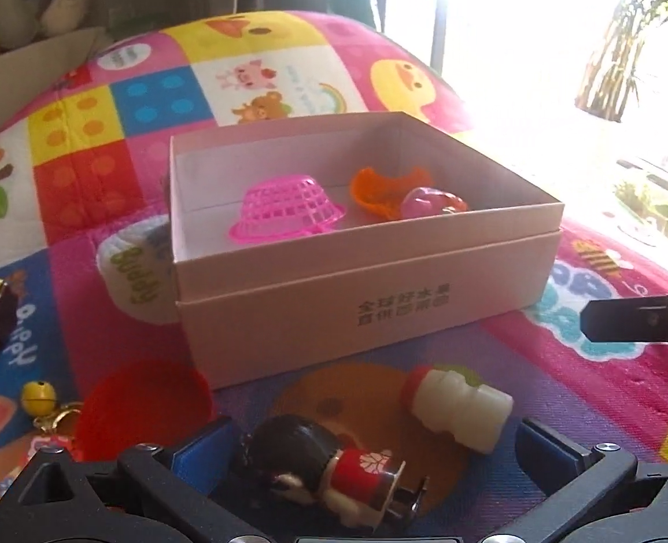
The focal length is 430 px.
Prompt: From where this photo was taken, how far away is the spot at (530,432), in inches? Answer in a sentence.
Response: The photo places the spot at (530,432) at a depth of 4.4 inches.

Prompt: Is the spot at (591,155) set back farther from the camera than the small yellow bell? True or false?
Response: true

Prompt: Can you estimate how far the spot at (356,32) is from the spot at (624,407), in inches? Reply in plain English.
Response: Straight-line distance, the spot at (624,407) to the spot at (356,32): 24.4 inches.

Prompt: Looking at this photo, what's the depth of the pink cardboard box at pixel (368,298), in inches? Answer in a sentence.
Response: Looking through the camera, the pink cardboard box at pixel (368,298) is about 7.5 inches away.

